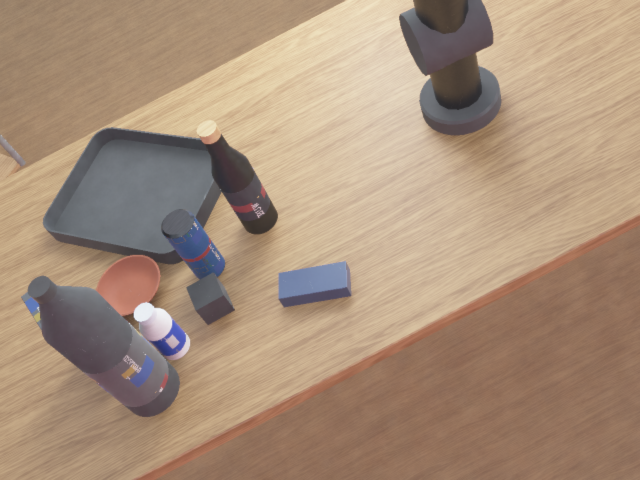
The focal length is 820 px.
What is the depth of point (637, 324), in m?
1.771
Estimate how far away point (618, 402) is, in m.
1.692
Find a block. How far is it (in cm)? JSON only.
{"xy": [210, 298], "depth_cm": 123.1}
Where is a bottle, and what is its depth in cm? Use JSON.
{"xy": [105, 346], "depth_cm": 104.8}
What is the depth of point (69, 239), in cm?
142.2
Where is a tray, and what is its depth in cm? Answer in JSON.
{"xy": [132, 192], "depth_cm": 146.3}
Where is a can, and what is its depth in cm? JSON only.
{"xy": [192, 243], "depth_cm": 122.5}
